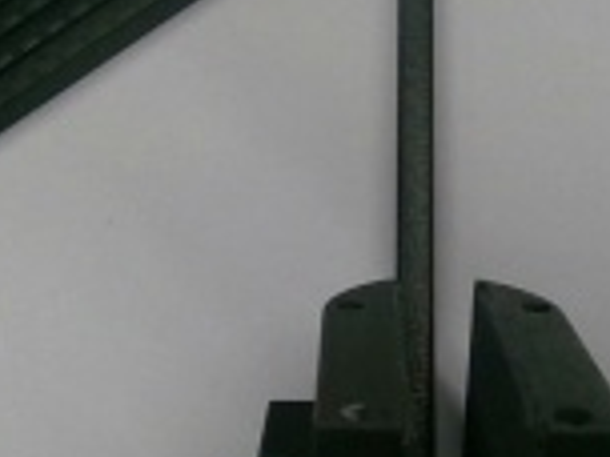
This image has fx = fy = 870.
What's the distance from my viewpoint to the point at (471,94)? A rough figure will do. 0.14 meters
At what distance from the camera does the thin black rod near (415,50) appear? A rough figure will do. 0.14 meters
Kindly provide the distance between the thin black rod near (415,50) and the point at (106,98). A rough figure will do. 0.05 meters
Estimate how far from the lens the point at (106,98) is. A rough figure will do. 0.14 meters
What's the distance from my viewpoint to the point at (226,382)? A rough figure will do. 0.12 meters
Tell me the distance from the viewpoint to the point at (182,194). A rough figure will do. 0.13 meters
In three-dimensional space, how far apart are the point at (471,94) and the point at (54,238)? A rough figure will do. 0.07 meters
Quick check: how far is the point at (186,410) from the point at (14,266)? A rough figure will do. 0.03 meters
